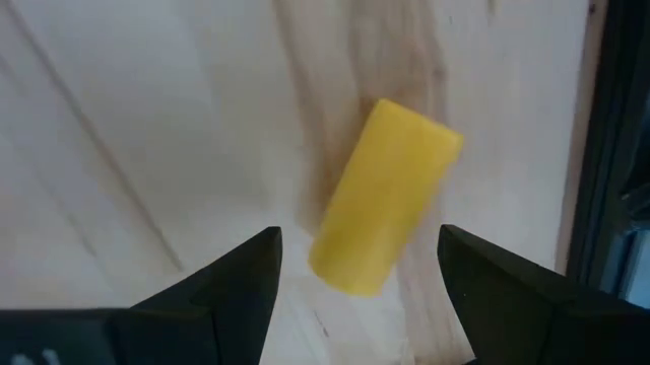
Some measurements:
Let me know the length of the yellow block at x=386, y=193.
0.059 meters
